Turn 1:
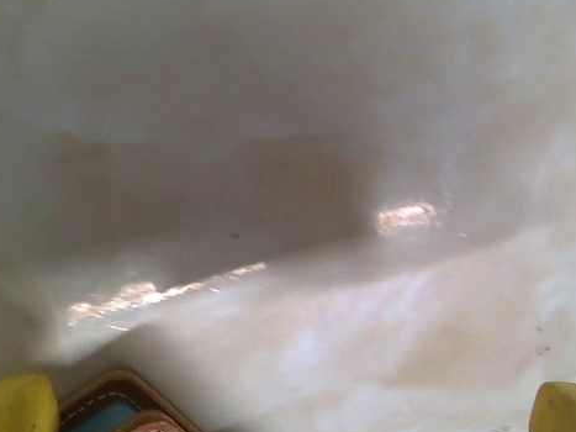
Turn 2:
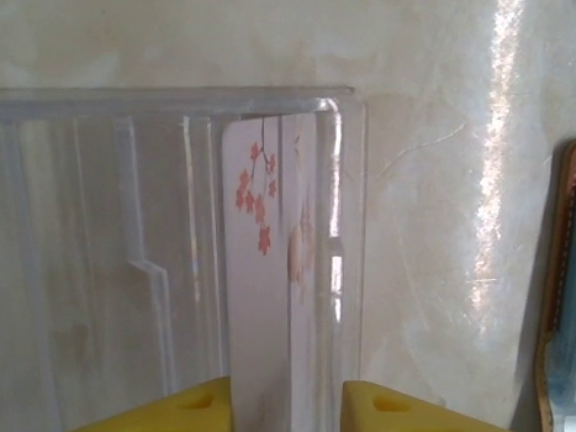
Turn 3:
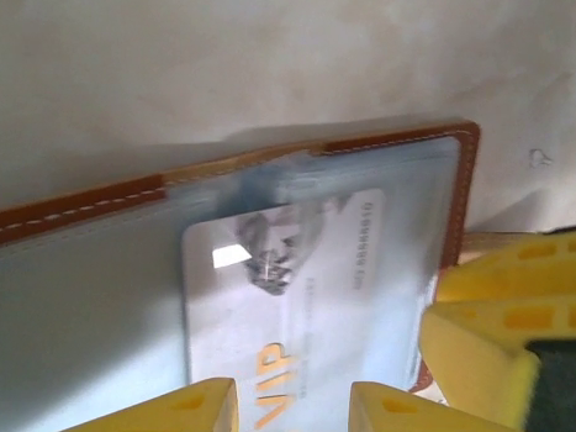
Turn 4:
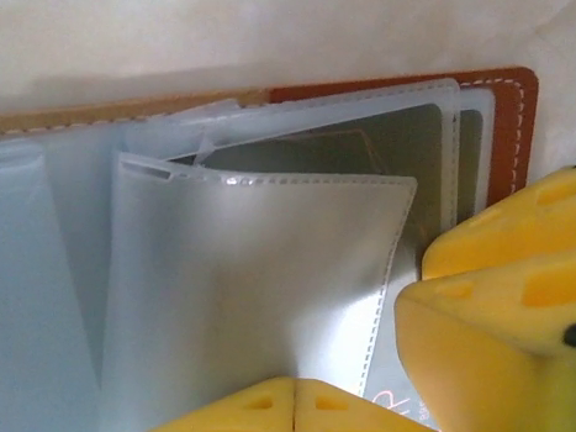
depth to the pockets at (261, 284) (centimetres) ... 8.4
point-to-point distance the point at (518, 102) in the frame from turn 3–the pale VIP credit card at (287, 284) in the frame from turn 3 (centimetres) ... 10.1
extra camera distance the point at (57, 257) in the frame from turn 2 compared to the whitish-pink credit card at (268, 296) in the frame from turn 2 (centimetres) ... 3.7
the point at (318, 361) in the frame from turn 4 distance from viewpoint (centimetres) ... 9.5
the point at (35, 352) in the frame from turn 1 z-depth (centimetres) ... 9.8
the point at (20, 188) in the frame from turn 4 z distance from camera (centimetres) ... 7.2
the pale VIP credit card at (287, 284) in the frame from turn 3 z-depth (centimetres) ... 12.3
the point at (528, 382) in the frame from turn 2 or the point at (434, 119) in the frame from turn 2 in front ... point at (434, 119) in the frame from turn 2
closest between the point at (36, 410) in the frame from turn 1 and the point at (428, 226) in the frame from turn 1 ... point at (36, 410) in the frame from turn 1
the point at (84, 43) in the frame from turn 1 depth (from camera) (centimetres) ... 8.1
